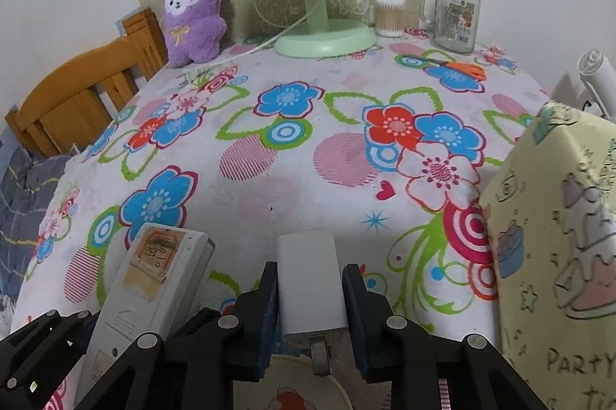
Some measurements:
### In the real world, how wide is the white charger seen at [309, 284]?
Roughly 2.5 centimeters.

